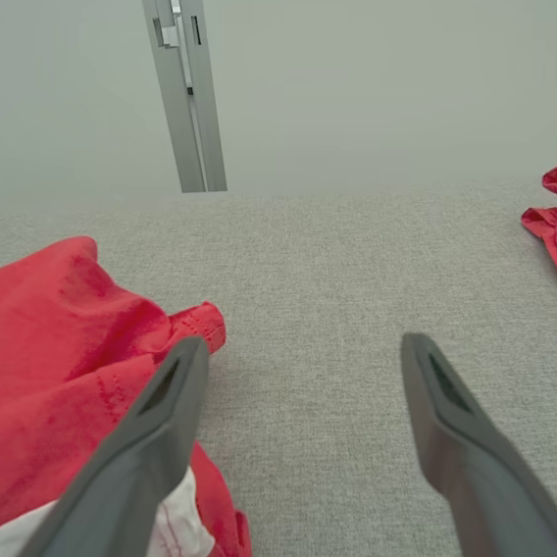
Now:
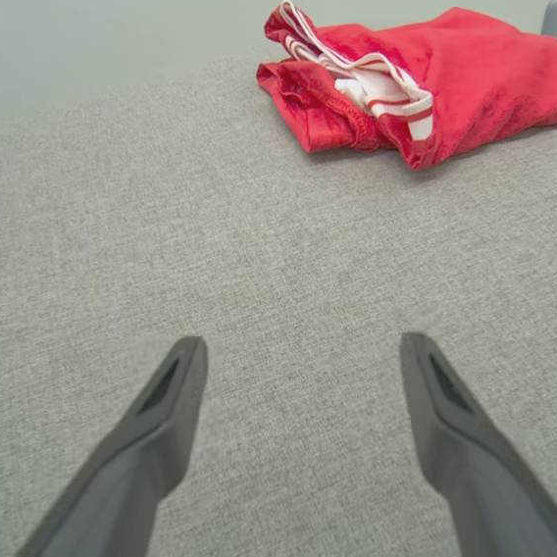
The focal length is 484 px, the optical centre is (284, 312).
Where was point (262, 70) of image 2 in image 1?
[530, 213]
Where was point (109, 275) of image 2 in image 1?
[389, 376]
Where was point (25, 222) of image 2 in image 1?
[310, 302]
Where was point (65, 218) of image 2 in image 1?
[346, 309]
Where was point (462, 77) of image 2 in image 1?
out of view
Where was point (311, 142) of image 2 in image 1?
out of view
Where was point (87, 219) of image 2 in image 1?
[367, 316]
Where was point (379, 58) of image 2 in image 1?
out of view
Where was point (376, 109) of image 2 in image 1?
out of view
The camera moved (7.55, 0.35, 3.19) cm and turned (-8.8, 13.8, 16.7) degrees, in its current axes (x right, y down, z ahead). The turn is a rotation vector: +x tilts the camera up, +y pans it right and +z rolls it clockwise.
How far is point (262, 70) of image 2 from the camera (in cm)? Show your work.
In image 1: (530, 213)
Lens distortion: small
Without the rotation = (530, 213) rotated by (8.8, -13.8, -16.7) degrees = (360, 95)
Disparity in x = 360 - 262 = 98 px
Pixels from centre = 360 - 284 = 76 px
Depth = (focal length × move right - pixels from centre × move ahead) / disparity = (484 × 7.55 - 76 × 3.19) / 98 = (3654.2 - 242.44) / 98 = 3411.76 / 98 = 34.8 cm
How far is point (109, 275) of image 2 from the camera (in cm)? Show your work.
In image 1: (389, 376)
Lens distortion: small
Without the rotation = (389, 376) rotated by (8.8, -13.8, -16.7) degrees = (275, 286)
Disparity in x = 275 - 109 = 166 px
Pixels from centre = 275 - 284 = -9 px
Depth = (focal length × move right - pixels from centre × move ahead) / disparity = (484 × 7.55 - (-9) × 3.19) / 166 = (3654.2 - (-28.71)) / 166 = 3682.91 / 166 = 22.2 cm
